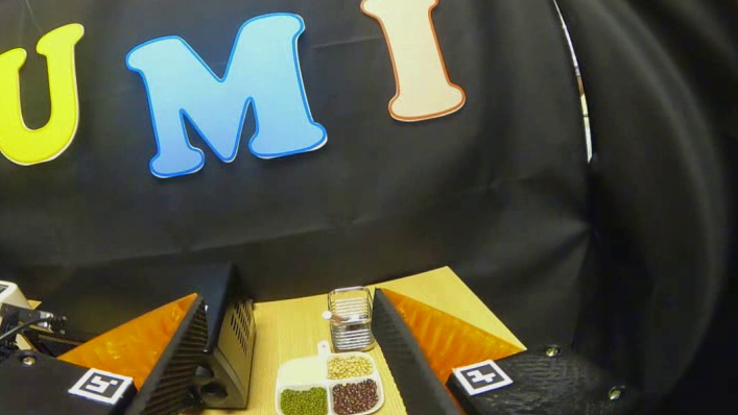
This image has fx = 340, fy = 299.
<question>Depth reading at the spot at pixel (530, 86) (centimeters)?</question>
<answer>~62.5 cm</answer>
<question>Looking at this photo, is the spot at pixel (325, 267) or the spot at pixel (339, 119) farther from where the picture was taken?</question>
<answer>the spot at pixel (325, 267)</answer>
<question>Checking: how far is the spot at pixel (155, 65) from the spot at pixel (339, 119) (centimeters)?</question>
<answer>~36.0 cm</answer>
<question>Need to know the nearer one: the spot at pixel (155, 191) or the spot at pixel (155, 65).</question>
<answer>the spot at pixel (155, 65)</answer>
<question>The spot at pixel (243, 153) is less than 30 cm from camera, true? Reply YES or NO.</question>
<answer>NO</answer>
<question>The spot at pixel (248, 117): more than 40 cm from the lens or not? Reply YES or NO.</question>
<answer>YES</answer>
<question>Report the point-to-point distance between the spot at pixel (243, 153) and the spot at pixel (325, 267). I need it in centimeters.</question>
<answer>~30.8 cm</answer>
